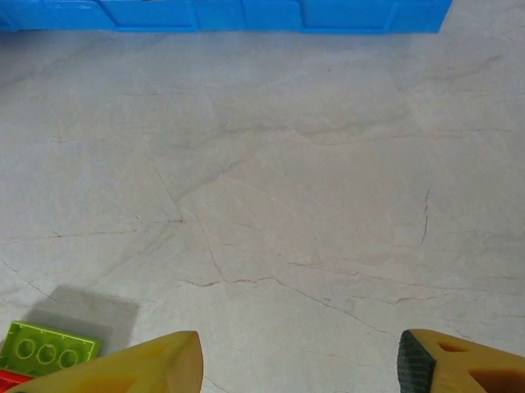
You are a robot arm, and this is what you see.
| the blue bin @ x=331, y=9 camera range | 286 mm. |
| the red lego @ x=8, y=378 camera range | 249 mm. |
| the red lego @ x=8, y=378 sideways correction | 189 mm to the left. |
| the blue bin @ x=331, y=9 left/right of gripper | Right. |
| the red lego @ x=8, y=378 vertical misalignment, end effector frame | 139 mm down. |
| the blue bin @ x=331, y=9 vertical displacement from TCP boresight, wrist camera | 78 mm up. |
